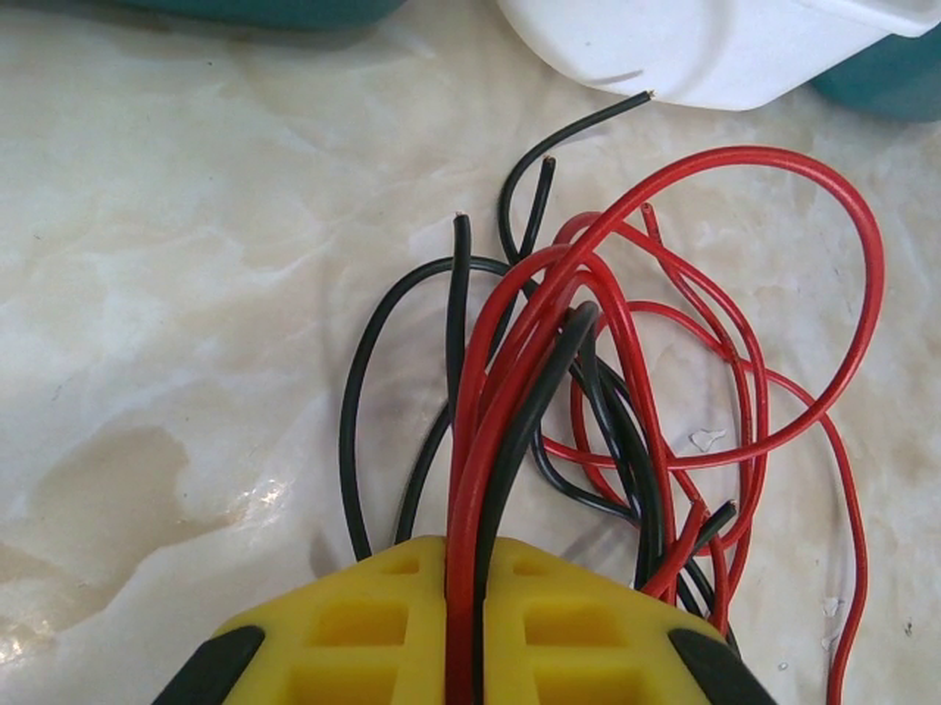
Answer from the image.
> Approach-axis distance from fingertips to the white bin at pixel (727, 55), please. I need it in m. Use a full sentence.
Along the tool axis, the white bin at pixel (727, 55) sits beyond the tool tip by 0.13 m.
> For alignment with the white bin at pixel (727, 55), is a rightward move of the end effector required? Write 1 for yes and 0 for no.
1
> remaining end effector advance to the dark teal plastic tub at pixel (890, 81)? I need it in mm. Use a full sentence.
The approach-axis offset between the TCP and the dark teal plastic tub at pixel (890, 81) is 207 mm.
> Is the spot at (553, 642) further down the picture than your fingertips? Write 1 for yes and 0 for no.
1.
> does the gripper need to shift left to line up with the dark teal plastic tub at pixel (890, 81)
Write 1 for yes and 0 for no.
0
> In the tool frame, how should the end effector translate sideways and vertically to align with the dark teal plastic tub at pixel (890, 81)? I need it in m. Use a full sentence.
The gripper should go 0.18 m to the right and 0.07 m up.
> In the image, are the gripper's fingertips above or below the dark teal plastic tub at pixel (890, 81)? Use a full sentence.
In the image, the gripper's fingertips are below the dark teal plastic tub at pixel (890, 81).
